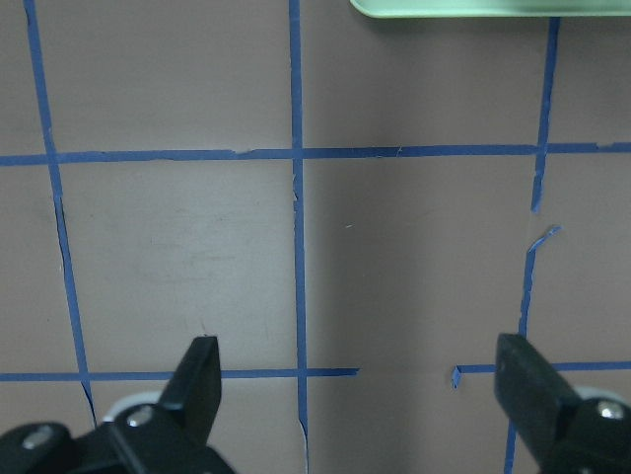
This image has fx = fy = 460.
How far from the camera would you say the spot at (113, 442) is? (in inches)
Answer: Maybe 3.6 inches.
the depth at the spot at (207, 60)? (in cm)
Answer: 42.4 centimetres from the camera.
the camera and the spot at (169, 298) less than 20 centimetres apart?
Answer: No.
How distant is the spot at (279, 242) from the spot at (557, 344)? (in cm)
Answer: Approximately 32.0 centimetres.
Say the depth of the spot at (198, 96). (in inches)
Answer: Maybe 17.0 inches.
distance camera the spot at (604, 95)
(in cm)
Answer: That's 43.7 centimetres.
